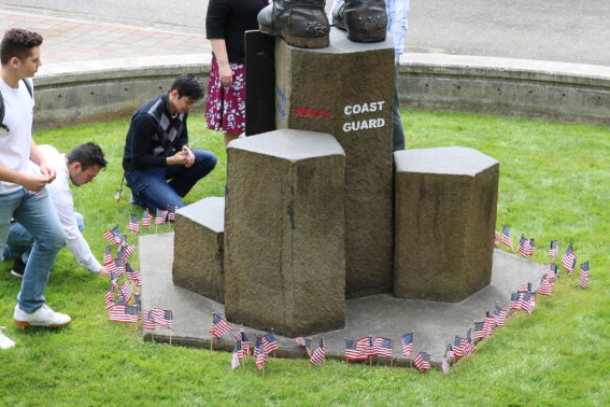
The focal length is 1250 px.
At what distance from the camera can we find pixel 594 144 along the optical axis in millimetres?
10769

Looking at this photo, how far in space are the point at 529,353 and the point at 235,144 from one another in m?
2.08

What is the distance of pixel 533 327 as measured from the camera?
7.50 m

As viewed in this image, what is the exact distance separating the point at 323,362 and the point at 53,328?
164 cm

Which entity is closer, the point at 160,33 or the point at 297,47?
the point at 297,47

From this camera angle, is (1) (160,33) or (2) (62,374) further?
(1) (160,33)

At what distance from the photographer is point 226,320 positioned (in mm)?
7402

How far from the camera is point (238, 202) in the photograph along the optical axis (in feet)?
23.2

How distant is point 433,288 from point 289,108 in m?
1.47

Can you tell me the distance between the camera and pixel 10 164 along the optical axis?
6650 millimetres

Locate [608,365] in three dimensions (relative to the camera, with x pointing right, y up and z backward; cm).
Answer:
(172, -92, -702)

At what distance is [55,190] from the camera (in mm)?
7566

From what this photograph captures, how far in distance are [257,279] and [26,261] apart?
1829 millimetres

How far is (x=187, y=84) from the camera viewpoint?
8.54 m

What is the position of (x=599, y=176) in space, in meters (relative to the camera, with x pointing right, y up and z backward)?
(2.39, 0.22, -10.02)

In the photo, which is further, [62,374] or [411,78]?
[411,78]

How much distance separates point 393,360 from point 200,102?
517 cm

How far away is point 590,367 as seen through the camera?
7.00m

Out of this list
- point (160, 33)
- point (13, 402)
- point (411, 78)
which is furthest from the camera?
point (160, 33)

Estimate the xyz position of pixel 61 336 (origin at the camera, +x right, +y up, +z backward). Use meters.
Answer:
(-1.41, -0.77, -7.35)

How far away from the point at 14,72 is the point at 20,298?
5.01 ft

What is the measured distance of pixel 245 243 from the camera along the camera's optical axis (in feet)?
23.4

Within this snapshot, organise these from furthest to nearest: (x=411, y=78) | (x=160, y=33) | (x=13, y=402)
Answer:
1. (x=160, y=33)
2. (x=411, y=78)
3. (x=13, y=402)
